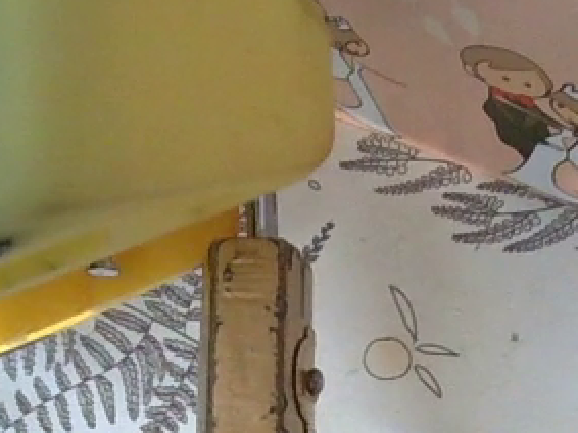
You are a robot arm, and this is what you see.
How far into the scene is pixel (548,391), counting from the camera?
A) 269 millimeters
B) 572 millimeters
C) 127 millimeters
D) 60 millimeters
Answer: C
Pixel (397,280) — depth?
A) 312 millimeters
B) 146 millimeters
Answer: B
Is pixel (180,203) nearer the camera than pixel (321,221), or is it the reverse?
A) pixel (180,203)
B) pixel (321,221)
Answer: A
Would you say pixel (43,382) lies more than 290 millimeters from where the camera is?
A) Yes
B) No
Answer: B
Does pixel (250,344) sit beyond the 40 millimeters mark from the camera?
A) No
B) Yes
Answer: B
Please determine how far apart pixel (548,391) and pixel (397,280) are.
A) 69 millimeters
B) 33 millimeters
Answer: B
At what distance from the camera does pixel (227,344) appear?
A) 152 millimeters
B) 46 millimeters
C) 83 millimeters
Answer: C
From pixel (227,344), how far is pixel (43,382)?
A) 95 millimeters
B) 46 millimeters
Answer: A
